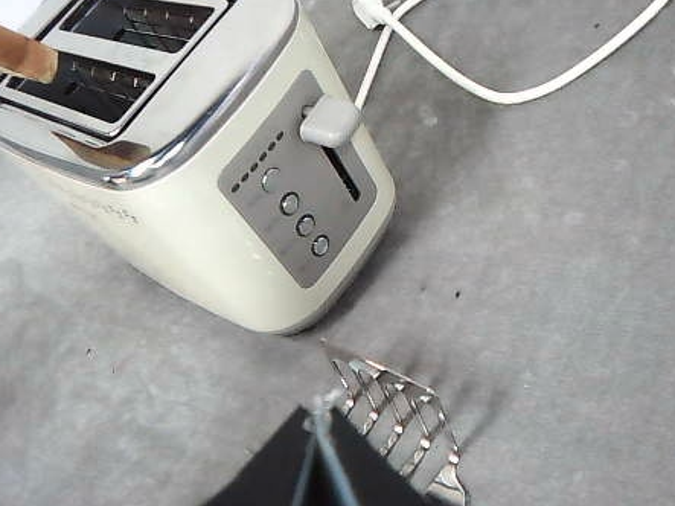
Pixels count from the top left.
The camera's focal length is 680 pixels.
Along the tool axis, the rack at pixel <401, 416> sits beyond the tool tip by 23.5 centimetres.
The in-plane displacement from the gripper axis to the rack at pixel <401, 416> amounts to 4.3 centimetres to the right and 14.7 centimetres down.
